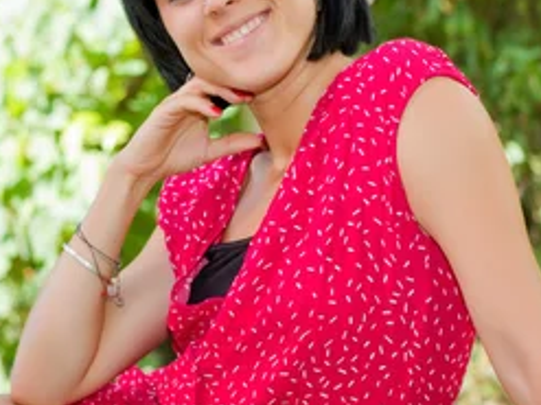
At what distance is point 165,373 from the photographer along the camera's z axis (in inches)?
98.9

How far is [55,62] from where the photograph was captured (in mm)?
5322

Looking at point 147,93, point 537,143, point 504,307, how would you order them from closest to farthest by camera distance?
point 504,307, point 147,93, point 537,143

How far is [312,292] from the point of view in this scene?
7.44ft

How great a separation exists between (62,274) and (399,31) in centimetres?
385

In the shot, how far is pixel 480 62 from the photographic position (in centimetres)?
621

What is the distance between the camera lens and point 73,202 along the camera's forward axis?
5209 mm

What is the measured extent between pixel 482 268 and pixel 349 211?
22 cm

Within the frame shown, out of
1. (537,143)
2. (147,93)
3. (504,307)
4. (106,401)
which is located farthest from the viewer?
(537,143)

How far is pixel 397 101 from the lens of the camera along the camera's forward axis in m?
2.28

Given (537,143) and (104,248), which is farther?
(537,143)

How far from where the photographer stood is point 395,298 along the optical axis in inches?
89.4

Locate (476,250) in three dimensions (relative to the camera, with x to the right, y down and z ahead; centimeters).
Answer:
(28, 6, 217)

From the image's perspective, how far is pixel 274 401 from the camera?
230 centimetres

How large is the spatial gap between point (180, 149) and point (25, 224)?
109 inches

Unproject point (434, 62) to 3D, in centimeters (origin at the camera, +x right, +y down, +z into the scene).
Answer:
(23, -20, 232)

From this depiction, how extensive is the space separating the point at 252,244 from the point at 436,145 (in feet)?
1.04

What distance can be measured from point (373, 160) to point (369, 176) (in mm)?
22

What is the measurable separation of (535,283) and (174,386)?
1.96 ft

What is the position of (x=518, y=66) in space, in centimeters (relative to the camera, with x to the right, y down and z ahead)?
(88, -48, 583)

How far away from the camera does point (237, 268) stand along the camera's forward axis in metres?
2.48

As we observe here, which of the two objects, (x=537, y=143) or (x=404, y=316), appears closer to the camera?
(x=404, y=316)

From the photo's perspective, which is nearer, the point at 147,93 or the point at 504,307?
the point at 504,307
